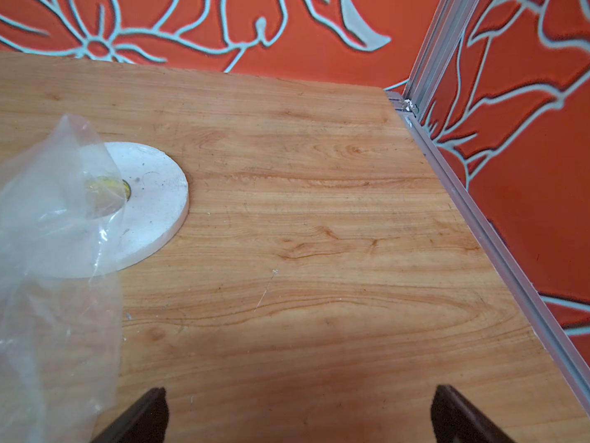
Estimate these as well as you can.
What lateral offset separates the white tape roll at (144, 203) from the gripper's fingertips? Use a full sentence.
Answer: The off-center distance of the white tape roll at (144, 203) from the gripper centerline is 4.7 in to the left.
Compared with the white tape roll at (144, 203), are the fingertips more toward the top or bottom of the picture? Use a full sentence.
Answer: The fingertips are nearer the bottom of the picture than the white tape roll at (144, 203).
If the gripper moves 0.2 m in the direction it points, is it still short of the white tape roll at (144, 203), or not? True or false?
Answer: false
